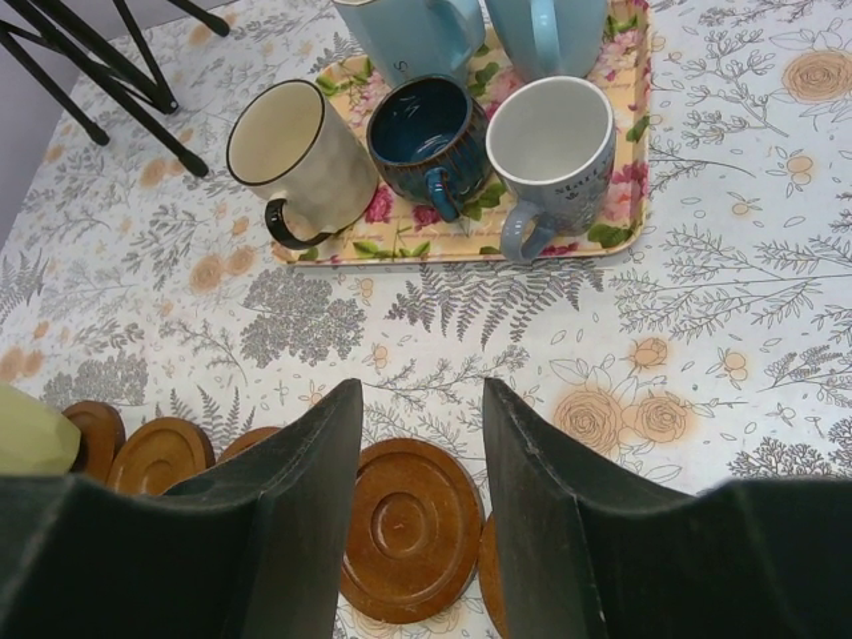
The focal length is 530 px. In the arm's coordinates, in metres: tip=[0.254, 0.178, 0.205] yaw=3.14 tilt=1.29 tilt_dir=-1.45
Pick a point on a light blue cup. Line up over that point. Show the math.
Light blue cup: pixel (413, 39)
Spot straight below the gripper: (554, 470)
Gap right in the image ≈ -0.054 m
Gap up in the image ≈ 0.286 m
Image right, in the arm's axes = (cos(yaw), sin(yaw)) = (cos(3.14), sin(3.14)) = (-1.000, 0.002)
Image up, in the arm's axes = (-sin(yaw), cos(yaw)) = (-0.002, -1.000)
Move = gap right * image right + gap up * image up = -0.054 * (-1.000, 0.002) + 0.286 * (-0.002, -1.000) = (0.053, -0.286) m
Goal = tip + move = (0.254, 0.178) + (0.053, -0.286) = (0.307, -0.108) m
Distance to move = sqrt(0.053^2 + (-0.286)^2) = 0.291 m
Lined up already (within 0.02 m)? 0.291 >= 0.02, so no
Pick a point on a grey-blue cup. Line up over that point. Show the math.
Grey-blue cup: pixel (551, 133)
Spot straight below the gripper: (554, 470)
Gap right in the image ≈ 0.030 m
Gap up in the image ≈ 0.182 m
Image right, in the arm's axes = (cos(yaw), sin(yaw)) = (cos(3.14), sin(3.14)) = (-1.000, 0.002)
Image up, in the arm's axes = (-sin(yaw), cos(yaw)) = (-0.002, -1.000)
Move = gap right * image right + gap up * image up = 0.030 * (-1.000, 0.002) + 0.182 * (-0.002, -1.000) = (-0.030, -0.182) m
Goal = tip + move = (0.254, 0.178) + (-0.030, -0.182) = (0.224, -0.004) m
Distance to move = sqrt((-0.030)^2 + (-0.182)^2) = 0.184 m
Lined up already (within 0.02 m)? 0.184 >= 0.02, so no
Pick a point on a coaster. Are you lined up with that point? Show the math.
Coaster: pixel (413, 546)
Spot straight below the gripper: (554, 470)
Gap right in the image ≈ -0.090 m
Gap up in the image ≈ -0.042 m
Image right, in the arm's axes = (cos(yaw), sin(yaw)) = (cos(3.14), sin(3.14)) = (-1.000, 0.002)
Image up, in the arm's axes = (-sin(yaw), cos(yaw)) = (-0.002, -1.000)
Move = gap right * image right + gap up * image up = -0.090 * (-1.000, 0.002) + (-0.042) * (-0.002, -1.000) = (0.090, 0.042) m
Goal = tip + move = (0.254, 0.178) + (0.090, 0.042) = (0.344, 0.220) m
Distance to move = sqrt(0.090^2 + 0.042^2) = 0.099 m
Lined up (within 0.02 m)? 0.099 >= 0.02, so no
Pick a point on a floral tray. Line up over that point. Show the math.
Floral tray: pixel (397, 232)
Spot straight below the gripper: (554, 470)
Gap right in the image ≈ -0.104 m
Gap up in the image ≈ 0.186 m
Image right, in the arm's axes = (cos(yaw), sin(yaw)) = (cos(3.14), sin(3.14)) = (-1.000, 0.002)
Image up, in the arm's axes = (-sin(yaw), cos(yaw)) = (-0.002, -1.000)
Move = gap right * image right + gap up * image up = -0.104 * (-1.000, 0.002) + 0.186 * (-0.002, -1.000) = (0.104, -0.186) m
Goal = tip + move = (0.254, 0.178) + (0.104, -0.186) = (0.358, -0.008) m
Distance to move = sqrt(0.104^2 + (-0.186)^2) = 0.213 m
Lined up already (within 0.02 m)? 0.213 >= 0.02, so no
